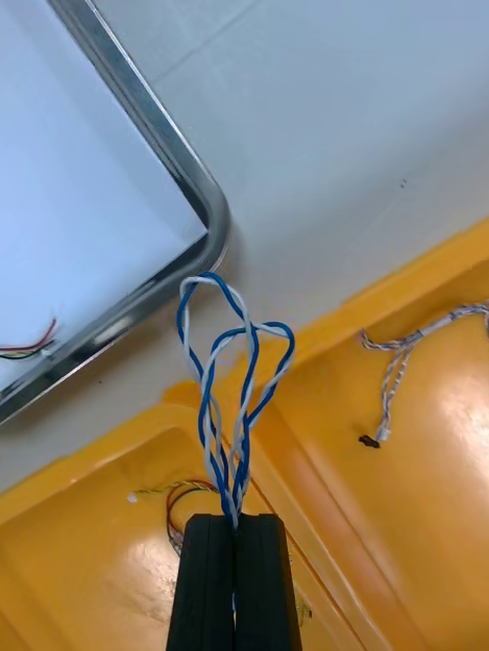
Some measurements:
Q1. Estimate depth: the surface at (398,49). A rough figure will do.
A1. approximately 10 in

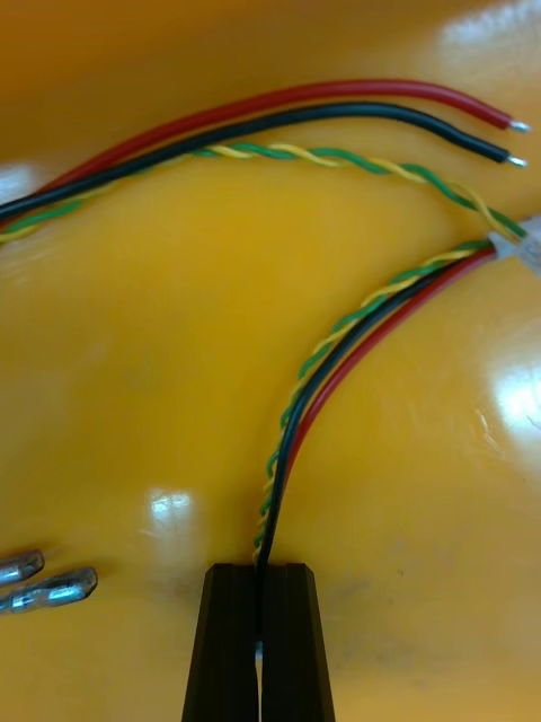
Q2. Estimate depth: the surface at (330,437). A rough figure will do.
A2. approximately 3 in

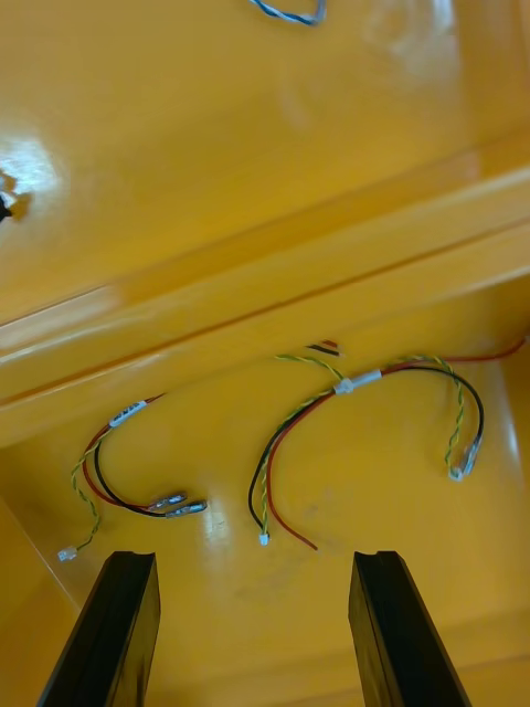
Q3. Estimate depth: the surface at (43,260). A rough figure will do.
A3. approximately 8 in

